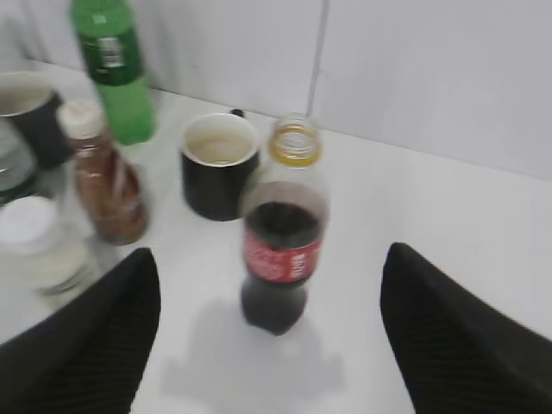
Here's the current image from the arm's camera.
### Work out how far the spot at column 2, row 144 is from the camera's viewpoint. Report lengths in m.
0.362 meters

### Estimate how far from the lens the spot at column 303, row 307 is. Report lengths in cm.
38.3 centimeters

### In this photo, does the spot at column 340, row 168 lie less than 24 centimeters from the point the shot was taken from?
No

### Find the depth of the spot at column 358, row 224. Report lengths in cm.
45.9 centimeters

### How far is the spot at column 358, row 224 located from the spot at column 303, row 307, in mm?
121 millimeters

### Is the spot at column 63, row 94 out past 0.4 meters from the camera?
Yes

